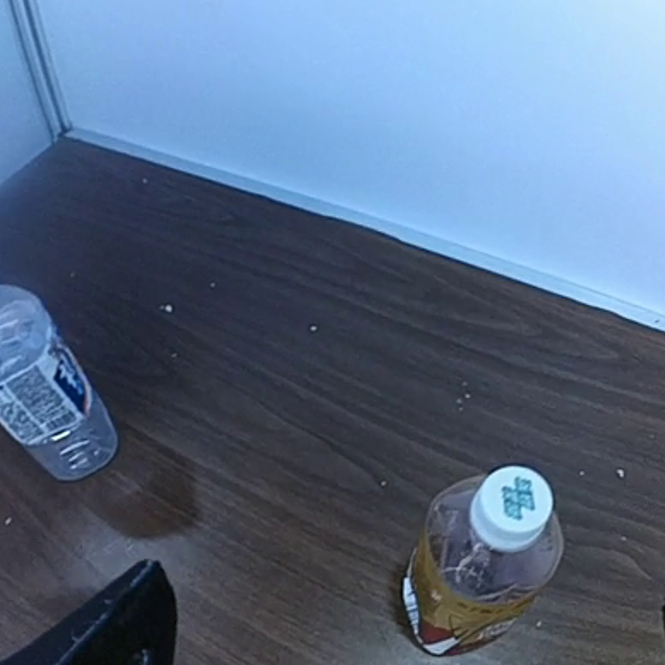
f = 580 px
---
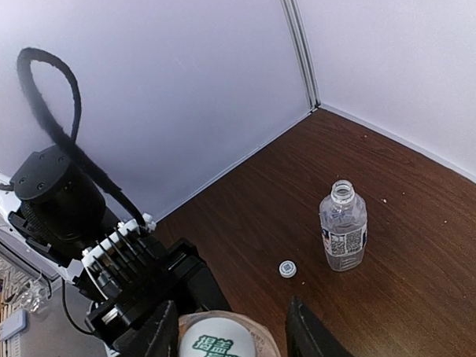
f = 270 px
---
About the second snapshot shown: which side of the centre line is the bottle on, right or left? Right
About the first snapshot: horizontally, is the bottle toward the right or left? Left
